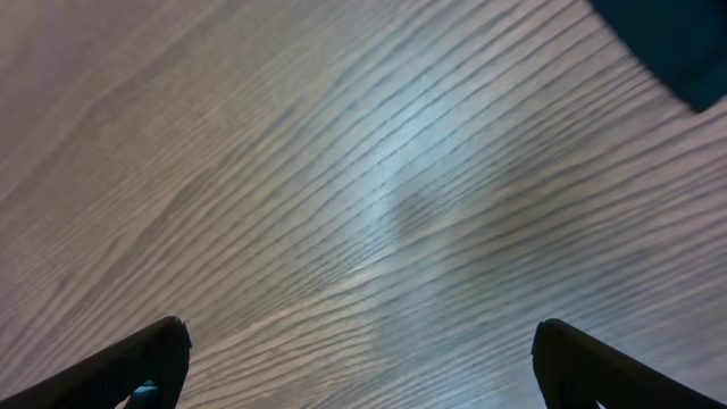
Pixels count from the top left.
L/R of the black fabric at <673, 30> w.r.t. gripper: right
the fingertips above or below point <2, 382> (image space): above
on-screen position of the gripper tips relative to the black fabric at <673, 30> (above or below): below
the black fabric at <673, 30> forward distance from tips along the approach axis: 14.2 cm
